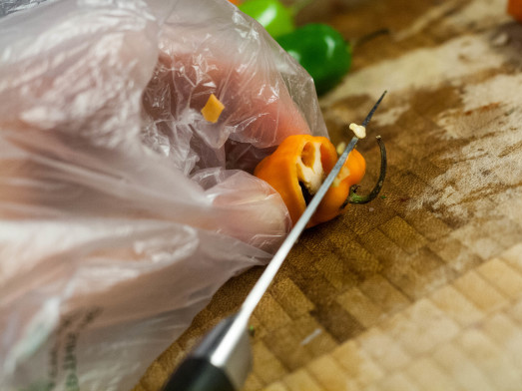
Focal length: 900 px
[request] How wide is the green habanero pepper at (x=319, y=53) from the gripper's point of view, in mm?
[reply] About 31 mm.
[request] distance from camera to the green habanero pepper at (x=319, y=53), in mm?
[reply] About 419 mm.
